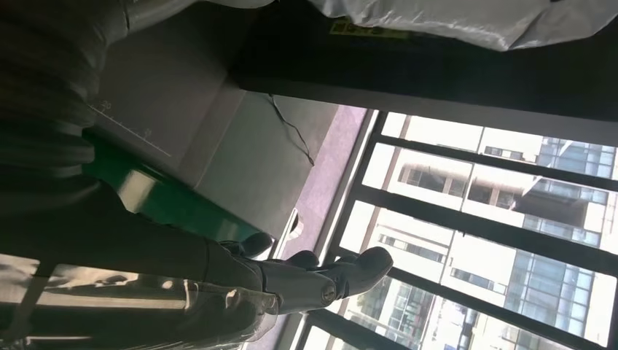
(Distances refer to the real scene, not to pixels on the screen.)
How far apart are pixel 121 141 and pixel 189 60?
110mm

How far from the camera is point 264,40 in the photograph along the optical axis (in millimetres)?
380

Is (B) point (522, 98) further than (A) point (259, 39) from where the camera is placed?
No

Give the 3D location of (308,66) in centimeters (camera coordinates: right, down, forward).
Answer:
(0.1, -12.4, 34.4)

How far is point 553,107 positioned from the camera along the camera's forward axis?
0.245 meters

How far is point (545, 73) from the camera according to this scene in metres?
0.254

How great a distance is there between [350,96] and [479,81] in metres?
0.120

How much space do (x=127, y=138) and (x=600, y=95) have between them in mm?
394

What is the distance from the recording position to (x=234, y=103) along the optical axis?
0.407 meters

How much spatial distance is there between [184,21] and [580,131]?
14.50 inches

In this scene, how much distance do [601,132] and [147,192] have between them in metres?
0.433

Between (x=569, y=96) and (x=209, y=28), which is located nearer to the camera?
(x=569, y=96)

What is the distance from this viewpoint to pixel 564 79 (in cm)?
24.7

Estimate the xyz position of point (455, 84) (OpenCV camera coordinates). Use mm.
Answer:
(132, -84, 280)

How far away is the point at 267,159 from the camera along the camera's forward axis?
0.550m

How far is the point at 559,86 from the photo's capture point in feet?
0.813

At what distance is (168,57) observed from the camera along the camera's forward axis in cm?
30.9

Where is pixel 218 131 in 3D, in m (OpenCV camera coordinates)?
(-0.113, -0.060, 0.396)

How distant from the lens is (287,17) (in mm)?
378
